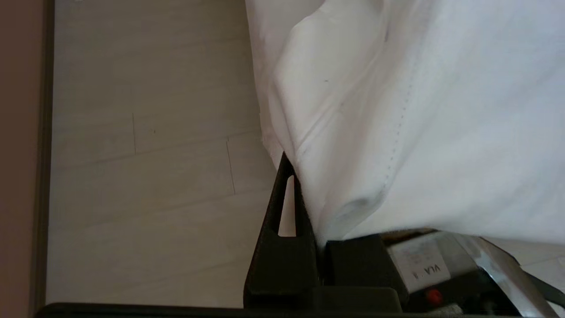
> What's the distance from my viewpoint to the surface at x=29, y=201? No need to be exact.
32 in
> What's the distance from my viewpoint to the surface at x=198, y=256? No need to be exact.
33 in
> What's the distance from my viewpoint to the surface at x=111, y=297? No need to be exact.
32 in
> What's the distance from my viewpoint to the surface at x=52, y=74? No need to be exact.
39 in
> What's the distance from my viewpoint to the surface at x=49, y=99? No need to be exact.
38 in
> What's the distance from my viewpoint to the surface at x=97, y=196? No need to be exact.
34 in
